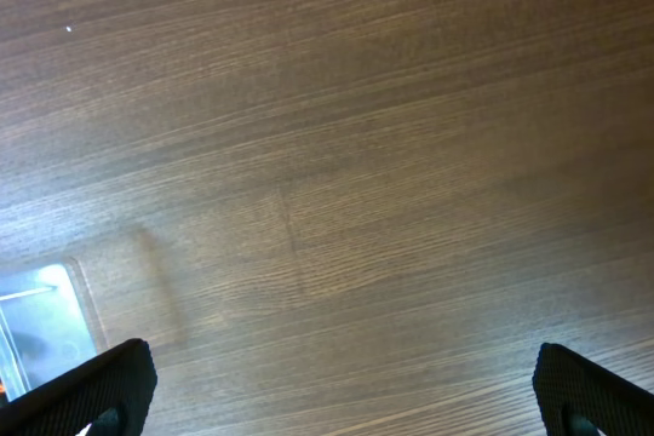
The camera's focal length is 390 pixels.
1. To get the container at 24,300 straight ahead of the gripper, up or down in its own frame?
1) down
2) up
1
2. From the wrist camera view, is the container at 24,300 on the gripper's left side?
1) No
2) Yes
2
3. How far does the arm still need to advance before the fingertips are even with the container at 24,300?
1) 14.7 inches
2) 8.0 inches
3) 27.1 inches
2
